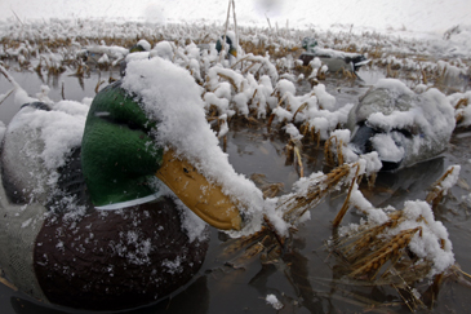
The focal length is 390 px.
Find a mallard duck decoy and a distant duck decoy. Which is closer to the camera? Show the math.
Mallard duck decoy: at (100, 209), depth ≈ 41.1 cm
Distant duck decoy: at (401, 124), depth ≈ 76.7 cm
Depths: 41.1 < 76.7
Closer: mallard duck decoy
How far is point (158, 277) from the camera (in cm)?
41.1
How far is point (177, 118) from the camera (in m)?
0.373
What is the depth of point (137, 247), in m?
0.400
